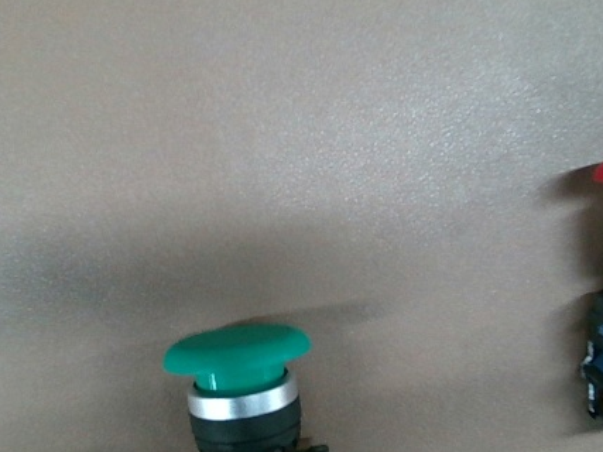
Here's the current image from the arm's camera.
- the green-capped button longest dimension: 3.6 cm
